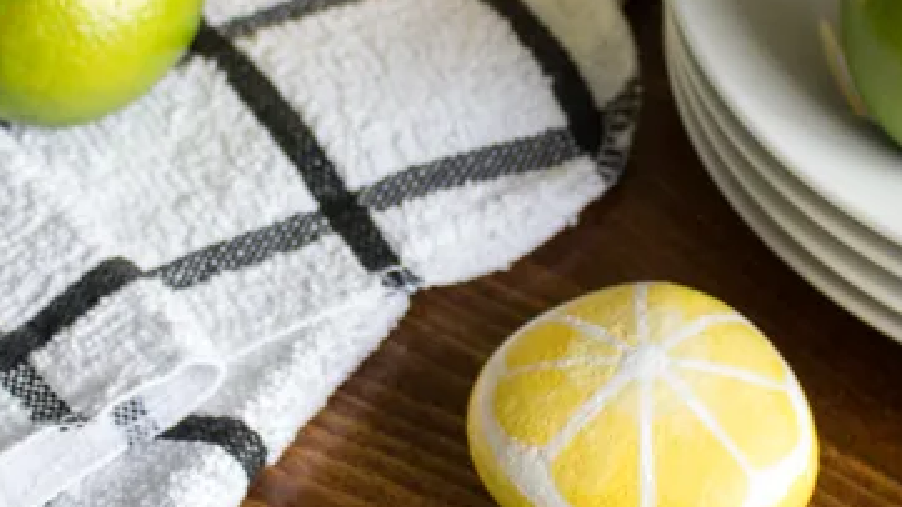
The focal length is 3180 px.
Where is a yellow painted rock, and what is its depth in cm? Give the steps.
Position in the image: (645, 433)
Edges: (473, 395), (818, 468)
Span in pixels = sqrt((818 - 473)^2 + (468 - 395)^2) = 353 px
Physical span: about 5.3 cm
Depth = focal length * physical span / span in pixels = 3180 * 5.3 / 353 = 47.7 cm
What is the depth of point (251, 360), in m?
0.51
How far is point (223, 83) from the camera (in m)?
0.55
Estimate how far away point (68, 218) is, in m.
0.52
